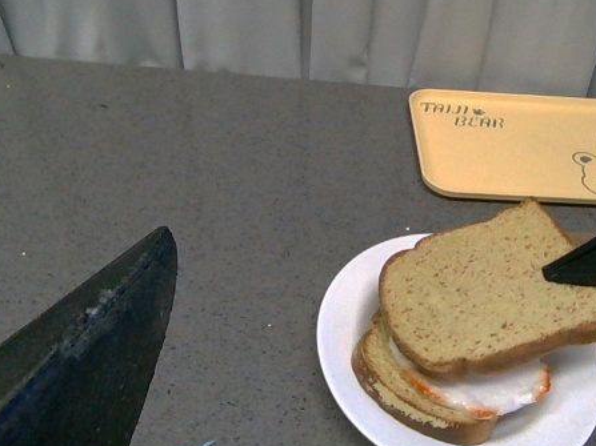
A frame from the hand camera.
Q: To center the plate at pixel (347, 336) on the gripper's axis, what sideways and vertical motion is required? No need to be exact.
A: Go 8 mm to the left and 232 mm down.
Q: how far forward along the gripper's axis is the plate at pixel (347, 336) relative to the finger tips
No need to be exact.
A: Close to 182 mm.
